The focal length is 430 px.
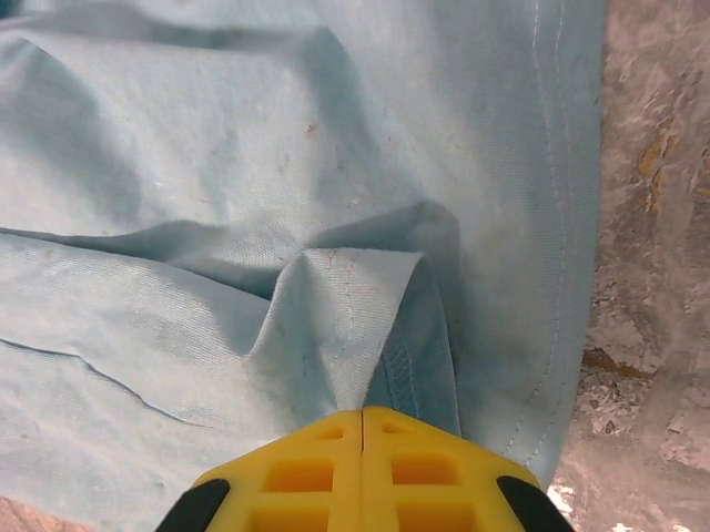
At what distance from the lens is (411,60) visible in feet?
0.319

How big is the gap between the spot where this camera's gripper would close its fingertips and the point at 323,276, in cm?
3.6

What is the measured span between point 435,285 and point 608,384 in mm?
50

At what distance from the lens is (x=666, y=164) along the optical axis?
99 millimetres

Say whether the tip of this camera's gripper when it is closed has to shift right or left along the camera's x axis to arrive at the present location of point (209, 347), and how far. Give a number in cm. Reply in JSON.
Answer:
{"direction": "left", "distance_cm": 3.9}

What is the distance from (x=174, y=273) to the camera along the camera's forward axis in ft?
0.402

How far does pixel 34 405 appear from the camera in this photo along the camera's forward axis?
0.150 m

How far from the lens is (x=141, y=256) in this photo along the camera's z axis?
13.5cm

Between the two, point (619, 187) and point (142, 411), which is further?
point (142, 411)

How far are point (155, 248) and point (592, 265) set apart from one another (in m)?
0.124

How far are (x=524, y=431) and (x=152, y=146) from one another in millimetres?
129

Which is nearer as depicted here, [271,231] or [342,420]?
[342,420]

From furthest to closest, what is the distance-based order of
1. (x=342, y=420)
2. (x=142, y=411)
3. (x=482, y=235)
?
(x=142, y=411) → (x=482, y=235) → (x=342, y=420)

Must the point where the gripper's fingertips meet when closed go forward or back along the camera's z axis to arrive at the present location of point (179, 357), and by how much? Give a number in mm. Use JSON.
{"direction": "forward", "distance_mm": 22}

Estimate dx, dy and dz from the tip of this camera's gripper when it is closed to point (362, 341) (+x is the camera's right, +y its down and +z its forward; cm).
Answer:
(0.0, -1.9, 0.2)

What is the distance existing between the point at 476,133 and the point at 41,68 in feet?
0.434

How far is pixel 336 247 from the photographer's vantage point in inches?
4.52

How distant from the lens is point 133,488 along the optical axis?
151 millimetres

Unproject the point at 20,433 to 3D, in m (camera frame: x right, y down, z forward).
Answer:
(-0.125, 0.062, 0.160)

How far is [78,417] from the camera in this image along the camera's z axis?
0.145 meters

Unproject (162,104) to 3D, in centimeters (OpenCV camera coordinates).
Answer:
(-5.4, -4.5, 12.0)

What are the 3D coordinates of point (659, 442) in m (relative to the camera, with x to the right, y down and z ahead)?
(0.074, 0.043, 0.104)

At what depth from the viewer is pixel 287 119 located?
0.113 m

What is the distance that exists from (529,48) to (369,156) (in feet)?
0.146

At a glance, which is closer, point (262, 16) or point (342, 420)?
point (342, 420)

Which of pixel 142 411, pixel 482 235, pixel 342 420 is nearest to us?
pixel 342 420

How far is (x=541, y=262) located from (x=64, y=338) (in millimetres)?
145
